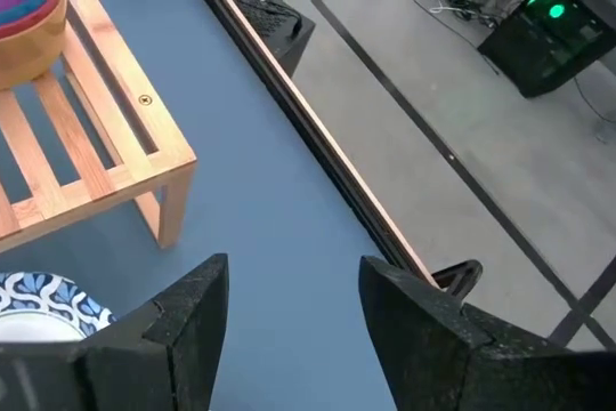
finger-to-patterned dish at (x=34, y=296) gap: 296mm
